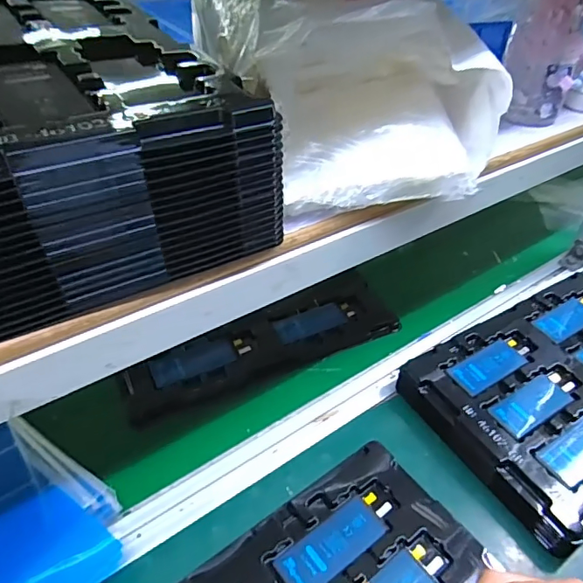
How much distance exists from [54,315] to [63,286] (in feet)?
0.070

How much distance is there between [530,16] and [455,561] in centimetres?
52.9

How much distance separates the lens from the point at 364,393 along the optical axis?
21.68 inches

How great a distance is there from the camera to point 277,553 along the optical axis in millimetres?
409

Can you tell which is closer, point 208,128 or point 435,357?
point 208,128

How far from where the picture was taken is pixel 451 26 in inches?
15.50

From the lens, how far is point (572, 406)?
1.603 feet

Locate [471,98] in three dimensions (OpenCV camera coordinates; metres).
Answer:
(0.160, -0.169, 0.433)

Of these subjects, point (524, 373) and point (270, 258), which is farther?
point (524, 373)

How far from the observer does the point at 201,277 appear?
1.139 ft

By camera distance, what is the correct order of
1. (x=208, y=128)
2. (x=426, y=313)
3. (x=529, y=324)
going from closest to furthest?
(x=208, y=128), (x=529, y=324), (x=426, y=313)

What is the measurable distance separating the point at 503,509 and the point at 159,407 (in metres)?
0.358

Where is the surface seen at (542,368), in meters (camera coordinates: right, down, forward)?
(0.281, 0.087, 0.524)

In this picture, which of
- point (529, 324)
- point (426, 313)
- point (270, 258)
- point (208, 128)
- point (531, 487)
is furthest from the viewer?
point (426, 313)

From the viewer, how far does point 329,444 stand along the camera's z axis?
0.498 meters

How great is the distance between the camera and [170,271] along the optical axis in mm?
327

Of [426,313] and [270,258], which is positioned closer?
[270,258]

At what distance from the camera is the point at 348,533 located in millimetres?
420

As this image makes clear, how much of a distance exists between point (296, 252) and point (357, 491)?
0.761ft

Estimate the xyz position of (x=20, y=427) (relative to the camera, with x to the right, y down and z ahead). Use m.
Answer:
(-0.237, 0.122, 0.464)

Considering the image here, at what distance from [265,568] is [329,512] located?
0.072 metres

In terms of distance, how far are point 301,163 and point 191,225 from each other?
0.108 m

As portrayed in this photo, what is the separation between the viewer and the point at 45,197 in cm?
26.6
